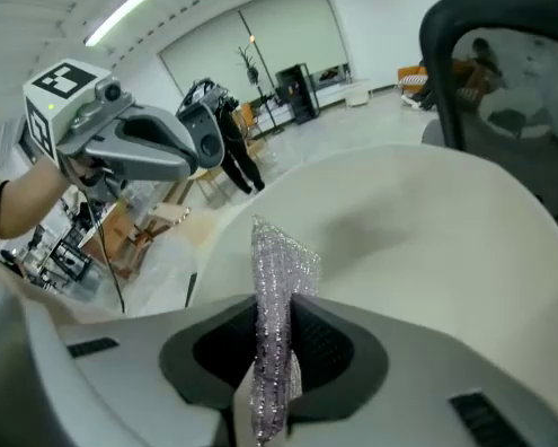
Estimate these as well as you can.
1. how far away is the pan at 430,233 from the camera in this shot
0.16 m.
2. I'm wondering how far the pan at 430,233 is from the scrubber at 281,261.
0.18 m.
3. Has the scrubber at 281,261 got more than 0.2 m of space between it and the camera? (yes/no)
No.
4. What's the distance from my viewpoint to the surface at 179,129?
0.15 m.
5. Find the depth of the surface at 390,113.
2.05 m.
